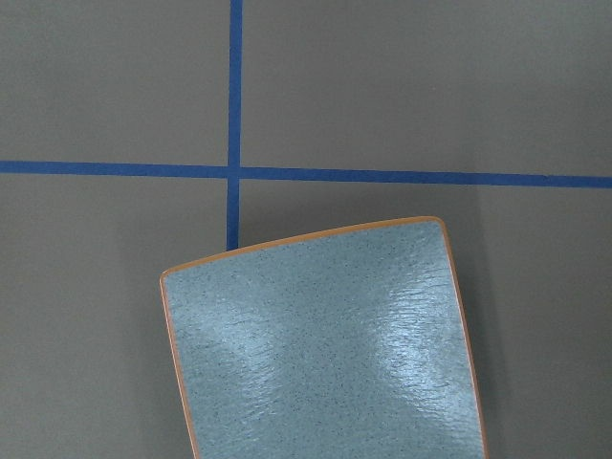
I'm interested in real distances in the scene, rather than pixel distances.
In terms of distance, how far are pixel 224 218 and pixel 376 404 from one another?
7.47 inches

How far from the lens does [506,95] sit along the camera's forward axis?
386 mm

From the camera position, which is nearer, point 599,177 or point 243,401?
point 243,401

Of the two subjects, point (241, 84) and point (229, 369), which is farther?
point (241, 84)

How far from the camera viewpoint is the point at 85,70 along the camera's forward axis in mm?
367

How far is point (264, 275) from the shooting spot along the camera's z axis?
31.8 cm

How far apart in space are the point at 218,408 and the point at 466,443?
0.600 feet

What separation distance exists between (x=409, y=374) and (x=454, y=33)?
0.936ft

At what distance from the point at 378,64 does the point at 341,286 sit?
19.5 cm

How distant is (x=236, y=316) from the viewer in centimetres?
32.1

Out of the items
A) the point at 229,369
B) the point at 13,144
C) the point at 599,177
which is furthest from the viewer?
the point at 599,177

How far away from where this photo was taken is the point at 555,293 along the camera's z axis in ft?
1.292

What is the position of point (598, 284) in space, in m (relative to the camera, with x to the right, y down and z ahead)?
(0.261, 0.048, 0.396)

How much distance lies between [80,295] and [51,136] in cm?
13.5

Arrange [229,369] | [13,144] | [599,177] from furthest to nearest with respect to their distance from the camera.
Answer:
1. [599,177]
2. [13,144]
3. [229,369]

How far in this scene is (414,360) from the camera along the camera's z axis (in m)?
0.323

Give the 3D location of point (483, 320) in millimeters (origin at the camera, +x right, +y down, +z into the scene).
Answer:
(156, 79, 391)

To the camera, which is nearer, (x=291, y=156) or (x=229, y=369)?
(x=229, y=369)

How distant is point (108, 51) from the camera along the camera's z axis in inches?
14.47

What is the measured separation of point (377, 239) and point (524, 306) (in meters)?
0.170

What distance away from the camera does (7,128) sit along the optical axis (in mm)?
365

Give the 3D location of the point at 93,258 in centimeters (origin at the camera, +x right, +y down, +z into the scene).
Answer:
(-17.8, 2.3, 37.2)

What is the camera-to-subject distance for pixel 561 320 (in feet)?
1.295
